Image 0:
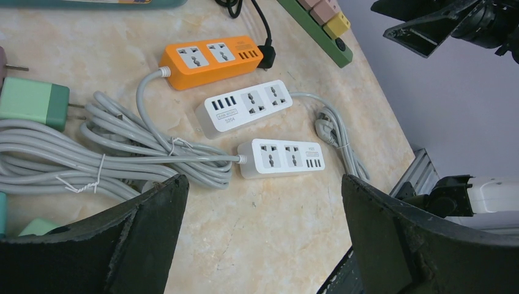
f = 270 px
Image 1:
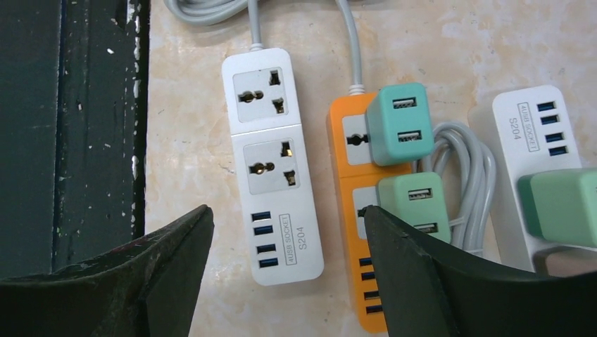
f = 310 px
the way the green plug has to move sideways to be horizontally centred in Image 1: left.
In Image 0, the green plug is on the left.
